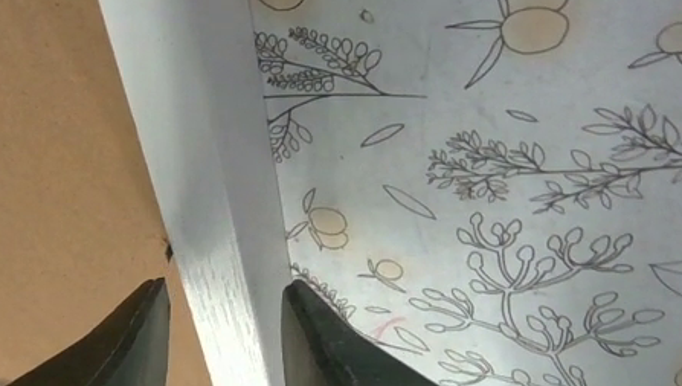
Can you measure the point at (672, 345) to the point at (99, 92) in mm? 141
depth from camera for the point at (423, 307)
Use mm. 176
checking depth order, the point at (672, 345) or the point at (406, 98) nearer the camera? point at (406, 98)
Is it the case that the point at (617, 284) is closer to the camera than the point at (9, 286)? Yep.
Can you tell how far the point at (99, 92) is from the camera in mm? 132
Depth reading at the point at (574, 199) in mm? 146
